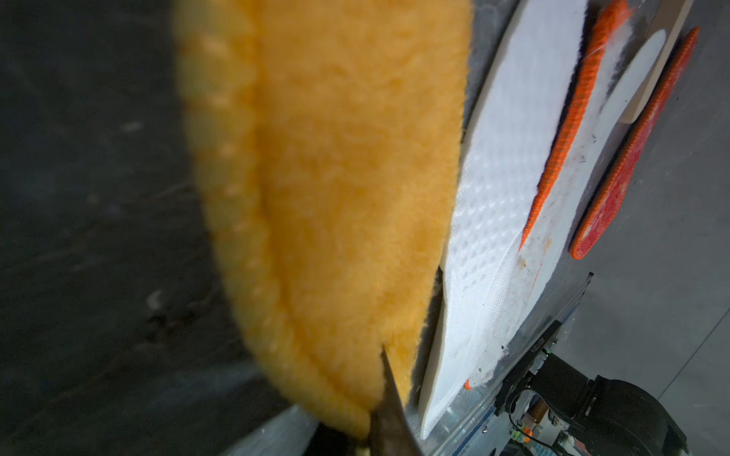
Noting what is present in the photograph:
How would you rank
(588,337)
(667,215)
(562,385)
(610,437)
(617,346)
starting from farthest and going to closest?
1. (588,337)
2. (617,346)
3. (667,215)
4. (562,385)
5. (610,437)

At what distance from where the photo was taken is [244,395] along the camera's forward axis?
7.0 cm

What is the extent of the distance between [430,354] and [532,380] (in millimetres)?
361

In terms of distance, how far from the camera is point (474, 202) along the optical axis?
0.095 meters

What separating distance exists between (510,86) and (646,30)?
17.7 centimetres

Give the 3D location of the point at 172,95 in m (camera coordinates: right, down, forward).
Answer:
(-0.030, -0.018, 0.039)

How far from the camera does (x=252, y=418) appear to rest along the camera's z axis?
75 millimetres

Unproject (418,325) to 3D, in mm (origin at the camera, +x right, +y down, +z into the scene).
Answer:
(21, 39, 100)

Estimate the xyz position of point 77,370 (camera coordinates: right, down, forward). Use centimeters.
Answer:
(-5.0, 2.5, 4.4)

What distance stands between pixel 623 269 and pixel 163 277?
2.491 ft

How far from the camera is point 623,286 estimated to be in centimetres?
53.4

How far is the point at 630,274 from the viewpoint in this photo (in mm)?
523

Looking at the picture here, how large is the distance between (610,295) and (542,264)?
546 millimetres

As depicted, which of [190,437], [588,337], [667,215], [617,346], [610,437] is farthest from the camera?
[588,337]

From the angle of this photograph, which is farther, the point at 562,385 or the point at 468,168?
the point at 562,385

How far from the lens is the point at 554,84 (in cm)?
10.2

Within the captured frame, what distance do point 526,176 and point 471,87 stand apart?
60 mm

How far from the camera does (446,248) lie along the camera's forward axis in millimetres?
94

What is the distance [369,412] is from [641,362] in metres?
0.775

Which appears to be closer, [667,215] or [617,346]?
[667,215]

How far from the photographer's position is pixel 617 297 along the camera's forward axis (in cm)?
54.5

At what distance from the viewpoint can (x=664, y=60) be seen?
0.596 feet

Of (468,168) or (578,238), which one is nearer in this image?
(468,168)
